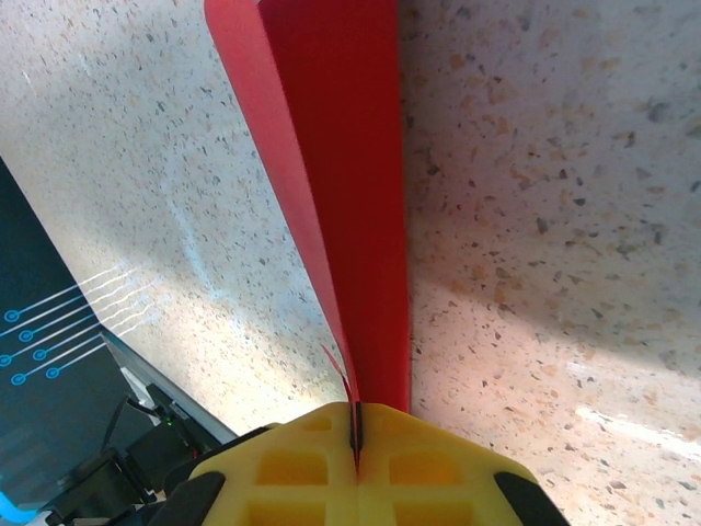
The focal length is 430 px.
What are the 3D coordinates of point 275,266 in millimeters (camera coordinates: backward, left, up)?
(-170, 30, 0)

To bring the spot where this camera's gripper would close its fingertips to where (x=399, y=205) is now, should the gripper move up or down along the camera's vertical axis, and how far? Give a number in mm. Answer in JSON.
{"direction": "up", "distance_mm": 48}

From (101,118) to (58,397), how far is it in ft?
2.116

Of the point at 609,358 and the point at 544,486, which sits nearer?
the point at 609,358

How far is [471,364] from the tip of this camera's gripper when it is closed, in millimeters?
41

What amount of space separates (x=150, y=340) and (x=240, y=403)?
0.174 meters

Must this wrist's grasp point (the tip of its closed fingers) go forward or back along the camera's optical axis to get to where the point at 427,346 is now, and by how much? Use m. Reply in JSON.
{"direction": "forward", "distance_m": 0.035}

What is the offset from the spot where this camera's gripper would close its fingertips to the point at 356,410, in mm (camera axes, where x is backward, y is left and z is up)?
(8, 1, 6)

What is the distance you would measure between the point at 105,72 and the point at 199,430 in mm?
383

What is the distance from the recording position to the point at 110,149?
0.240m

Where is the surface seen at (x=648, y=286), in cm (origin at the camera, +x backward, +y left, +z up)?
(-7.6, -5.3, -0.3)

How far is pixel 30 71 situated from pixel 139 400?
61.3cm

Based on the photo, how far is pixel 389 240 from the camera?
0.097 m

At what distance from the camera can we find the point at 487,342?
0.360ft

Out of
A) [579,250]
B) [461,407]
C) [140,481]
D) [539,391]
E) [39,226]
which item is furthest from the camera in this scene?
[39,226]

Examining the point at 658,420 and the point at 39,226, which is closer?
the point at 658,420

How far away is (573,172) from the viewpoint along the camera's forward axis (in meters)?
0.075

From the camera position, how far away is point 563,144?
74mm

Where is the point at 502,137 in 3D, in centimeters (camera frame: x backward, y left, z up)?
(-8.1, -2.9, 2.5)

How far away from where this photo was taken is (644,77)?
0.062 meters

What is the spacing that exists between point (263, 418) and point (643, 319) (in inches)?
9.88

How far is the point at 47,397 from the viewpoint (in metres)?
0.678

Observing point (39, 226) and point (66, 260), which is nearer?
point (66, 260)

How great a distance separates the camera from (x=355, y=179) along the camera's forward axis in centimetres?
8.7

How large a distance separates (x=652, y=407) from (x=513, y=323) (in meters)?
0.031

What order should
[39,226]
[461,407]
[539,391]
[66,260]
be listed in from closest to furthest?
[539,391] → [461,407] → [66,260] → [39,226]

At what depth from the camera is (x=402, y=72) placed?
90 mm
